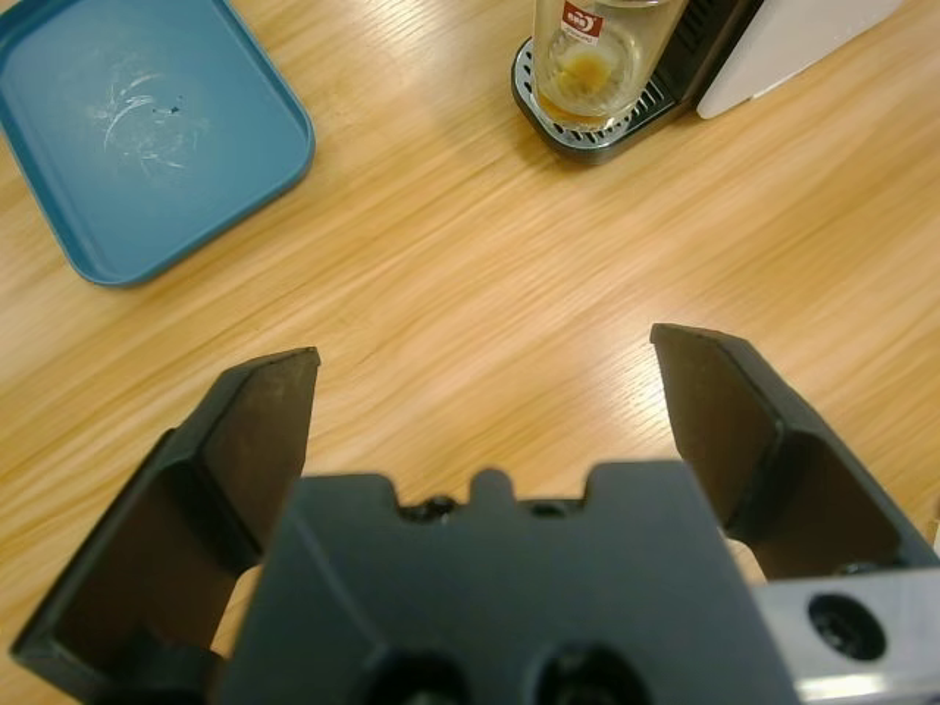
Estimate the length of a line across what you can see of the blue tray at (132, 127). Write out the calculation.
True span ≈ 17.4 cm
Edges: (23, 177), (255, 38)
Span in the image = √((255 − 23)² + (177 − 38)²) = 270 px
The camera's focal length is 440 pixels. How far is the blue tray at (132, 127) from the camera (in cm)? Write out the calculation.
Depth = focal length × true span ÷ span in the image = 440 × 17.4 ÷ 270 = 28.4 cm
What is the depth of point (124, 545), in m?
0.061
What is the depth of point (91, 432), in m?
0.258
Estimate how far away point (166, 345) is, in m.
0.264
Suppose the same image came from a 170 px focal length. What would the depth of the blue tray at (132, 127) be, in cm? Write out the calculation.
Depth = focal length × true span ÷ span in the image = 170 × 17.4 ÷ 270 = 11.0 cm
